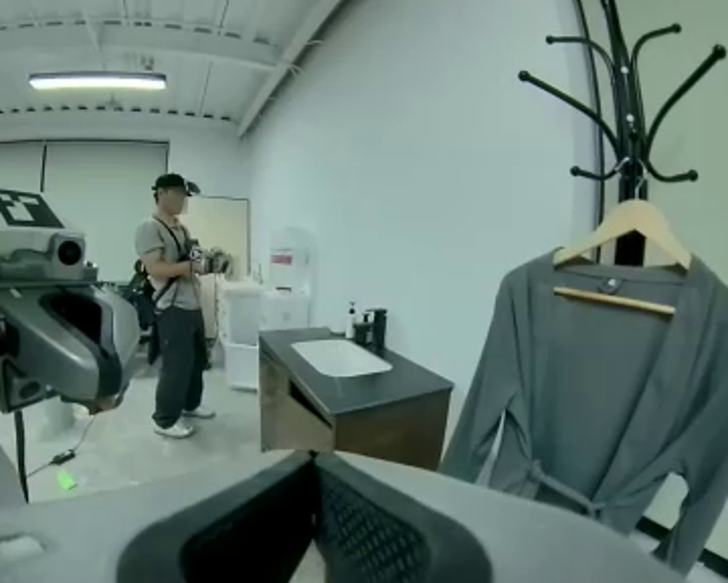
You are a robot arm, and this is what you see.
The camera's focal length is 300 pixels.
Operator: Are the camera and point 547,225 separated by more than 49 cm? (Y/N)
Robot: Y.
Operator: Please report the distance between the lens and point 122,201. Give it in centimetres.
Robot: 344.0 cm.
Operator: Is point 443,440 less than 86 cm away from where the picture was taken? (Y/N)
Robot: N.
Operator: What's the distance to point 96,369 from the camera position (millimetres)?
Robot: 104 mm.
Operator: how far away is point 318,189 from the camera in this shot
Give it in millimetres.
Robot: 2030 mm.
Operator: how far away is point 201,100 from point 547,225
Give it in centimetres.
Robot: 420.4 cm.
